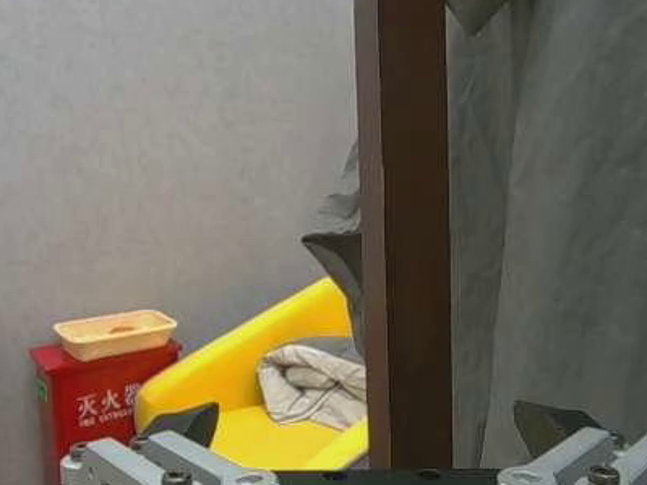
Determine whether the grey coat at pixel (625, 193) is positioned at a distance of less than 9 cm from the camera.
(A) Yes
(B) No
B

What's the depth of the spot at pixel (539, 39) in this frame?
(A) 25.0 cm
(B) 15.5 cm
A

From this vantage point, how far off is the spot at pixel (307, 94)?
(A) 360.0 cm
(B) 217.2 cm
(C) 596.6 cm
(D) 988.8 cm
B

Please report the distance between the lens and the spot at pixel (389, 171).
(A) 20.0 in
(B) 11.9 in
B

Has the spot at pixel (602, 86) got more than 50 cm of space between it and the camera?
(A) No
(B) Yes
A

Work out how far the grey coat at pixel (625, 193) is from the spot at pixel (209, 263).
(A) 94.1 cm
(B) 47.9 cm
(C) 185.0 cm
C

